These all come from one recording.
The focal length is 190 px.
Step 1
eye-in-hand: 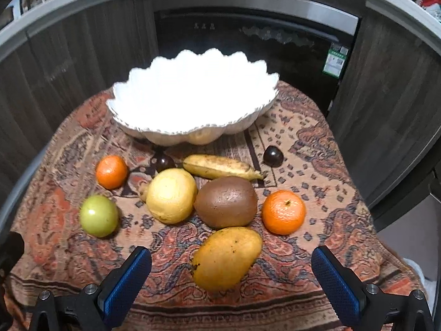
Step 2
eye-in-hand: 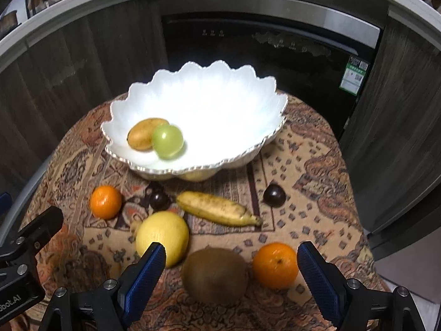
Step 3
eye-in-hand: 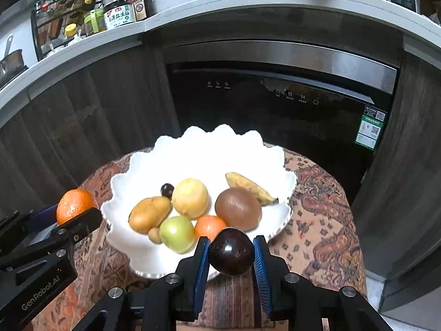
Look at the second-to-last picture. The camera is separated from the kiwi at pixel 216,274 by 0.156m.
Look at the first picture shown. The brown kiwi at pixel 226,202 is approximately 0.063m in width.
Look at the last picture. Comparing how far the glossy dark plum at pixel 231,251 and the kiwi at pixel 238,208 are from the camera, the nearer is the glossy dark plum.
